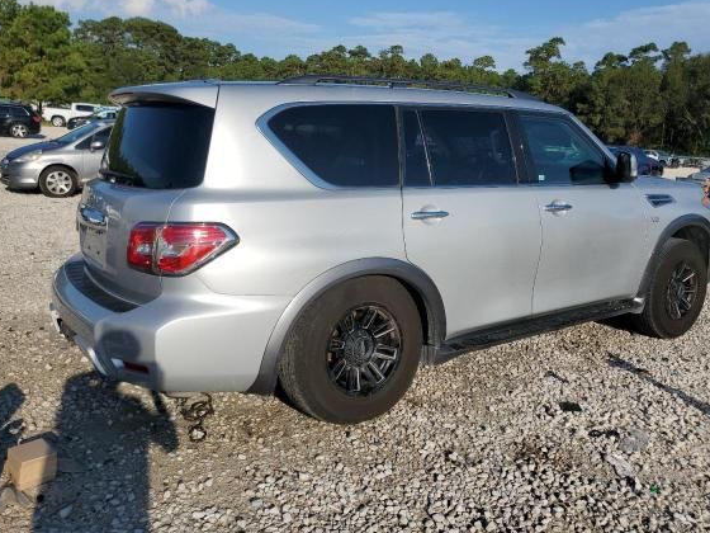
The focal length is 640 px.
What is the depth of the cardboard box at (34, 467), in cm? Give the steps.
Edge pixels: (29, 439), (29, 492)
Actual span ≈ 23.1 cm
Apparent span = 492 - 439 = 53 px
Depth = focal length × actual span / apparent span = 640 × 23.1 / 53 = 278.9 cm
